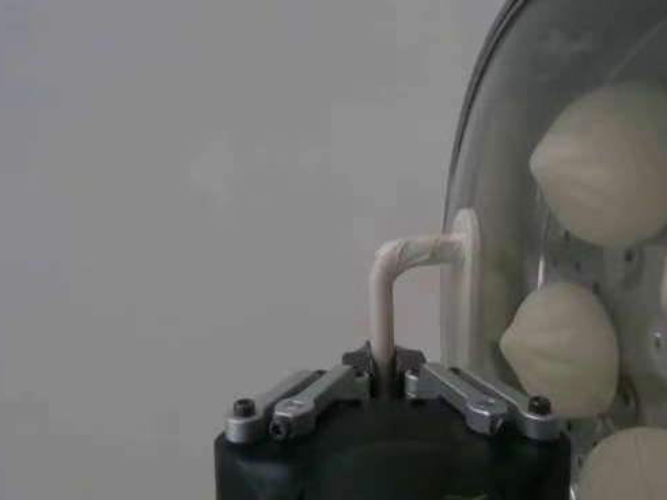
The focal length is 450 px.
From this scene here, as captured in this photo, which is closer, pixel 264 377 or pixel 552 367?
pixel 552 367

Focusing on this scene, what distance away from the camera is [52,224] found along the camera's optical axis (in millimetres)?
507

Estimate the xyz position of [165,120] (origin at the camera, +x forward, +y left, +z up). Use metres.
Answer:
(0.526, 0.195, 0.150)

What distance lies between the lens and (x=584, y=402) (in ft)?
0.801

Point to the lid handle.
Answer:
[382,295]

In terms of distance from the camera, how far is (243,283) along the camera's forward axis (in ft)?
1.700

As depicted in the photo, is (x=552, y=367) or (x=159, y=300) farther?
(x=159, y=300)

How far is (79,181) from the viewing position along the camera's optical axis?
512mm

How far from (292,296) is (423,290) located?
0.153 m

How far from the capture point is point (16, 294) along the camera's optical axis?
1.637 feet

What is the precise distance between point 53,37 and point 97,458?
0.473m

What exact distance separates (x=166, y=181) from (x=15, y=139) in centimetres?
16.8

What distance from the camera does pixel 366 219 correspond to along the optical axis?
52.6 cm

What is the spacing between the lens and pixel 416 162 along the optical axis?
0.531 meters

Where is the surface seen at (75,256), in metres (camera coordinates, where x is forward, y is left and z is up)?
(0.506, 0.286, -0.007)

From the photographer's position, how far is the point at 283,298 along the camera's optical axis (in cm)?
51.9

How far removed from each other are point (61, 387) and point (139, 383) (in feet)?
0.262

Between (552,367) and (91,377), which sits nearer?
(552,367)
